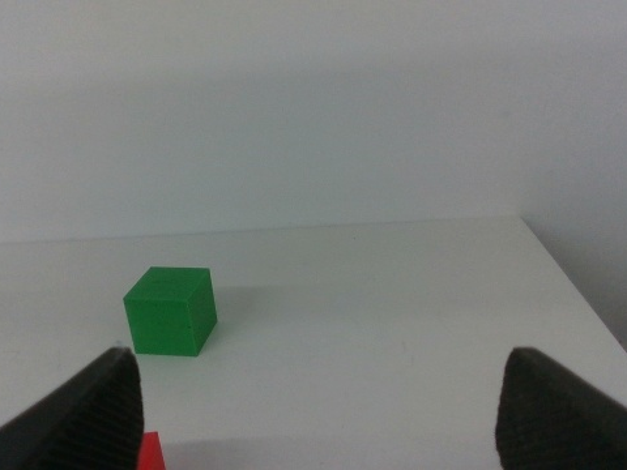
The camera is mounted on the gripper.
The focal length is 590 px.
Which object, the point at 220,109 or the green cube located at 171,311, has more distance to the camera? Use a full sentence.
Ranking the point at 220,109 and the green cube located at 171,311 by depth, the farther comes out as the point at 220,109.
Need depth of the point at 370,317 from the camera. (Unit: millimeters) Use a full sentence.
Measured from the camera, the point at 370,317 is 484 mm away.
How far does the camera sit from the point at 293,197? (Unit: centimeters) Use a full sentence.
The point at 293,197 is at a depth of 64.7 cm.
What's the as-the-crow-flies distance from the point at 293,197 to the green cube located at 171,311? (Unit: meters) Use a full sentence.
The distance from the point at 293,197 to the green cube located at 171,311 is 0.244 m.
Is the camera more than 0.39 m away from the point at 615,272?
yep
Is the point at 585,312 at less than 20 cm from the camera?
nope
